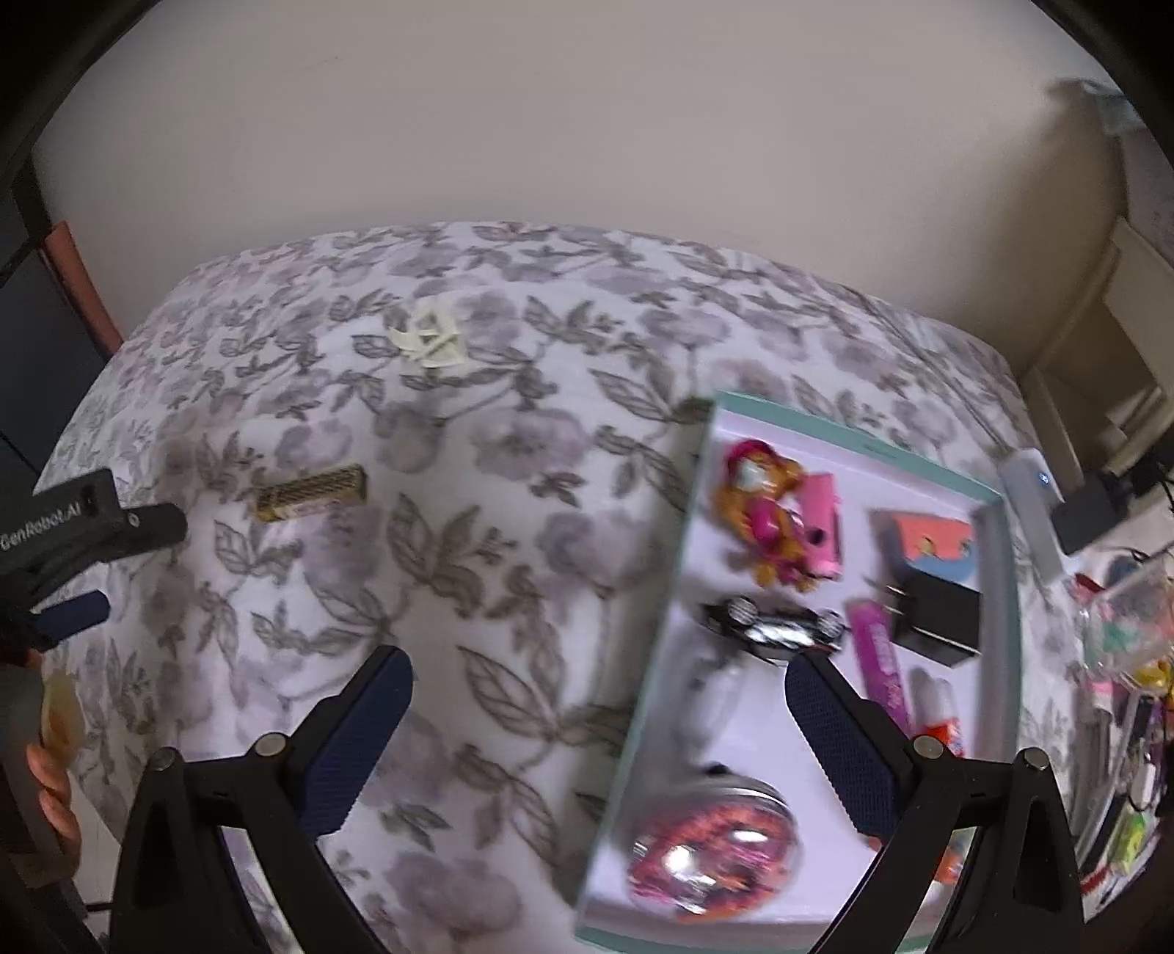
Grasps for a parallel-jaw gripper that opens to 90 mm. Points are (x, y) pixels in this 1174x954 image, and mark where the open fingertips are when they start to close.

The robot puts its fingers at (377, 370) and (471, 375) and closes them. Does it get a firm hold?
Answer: No

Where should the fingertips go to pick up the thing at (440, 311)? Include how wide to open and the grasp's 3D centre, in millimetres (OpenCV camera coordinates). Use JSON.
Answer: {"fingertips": [[387, 361], [470, 329]], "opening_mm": 66, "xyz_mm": [-124, -128, 303]}

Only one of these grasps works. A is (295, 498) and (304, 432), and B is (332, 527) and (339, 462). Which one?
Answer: B

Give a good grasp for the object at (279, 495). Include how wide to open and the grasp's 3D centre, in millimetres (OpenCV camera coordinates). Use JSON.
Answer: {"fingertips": [[308, 527], [315, 472]], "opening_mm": 41, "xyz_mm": [-179, -12, 245]}

